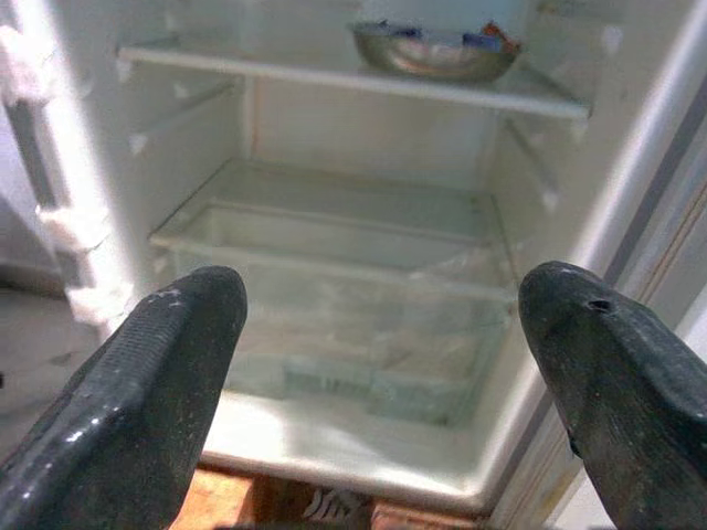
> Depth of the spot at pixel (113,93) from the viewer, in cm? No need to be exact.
36 cm
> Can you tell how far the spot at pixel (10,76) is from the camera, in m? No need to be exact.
0.29 m
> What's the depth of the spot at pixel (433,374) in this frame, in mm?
521 mm
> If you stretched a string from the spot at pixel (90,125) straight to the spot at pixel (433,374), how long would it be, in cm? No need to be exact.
42 cm
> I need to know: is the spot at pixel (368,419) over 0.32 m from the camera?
Yes
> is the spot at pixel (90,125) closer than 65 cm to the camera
Yes
